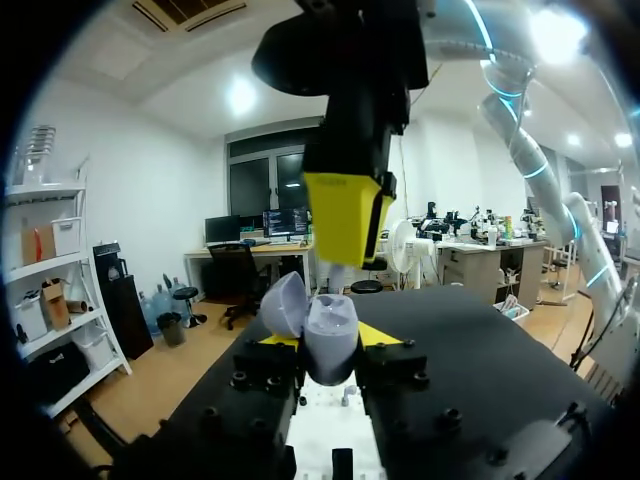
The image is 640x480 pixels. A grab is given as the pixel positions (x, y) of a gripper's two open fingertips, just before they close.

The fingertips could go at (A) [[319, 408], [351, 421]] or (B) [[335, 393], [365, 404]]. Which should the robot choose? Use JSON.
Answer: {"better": "B", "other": "misses"}

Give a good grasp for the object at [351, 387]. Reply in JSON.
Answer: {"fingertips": [[342, 391], [355, 409]]}

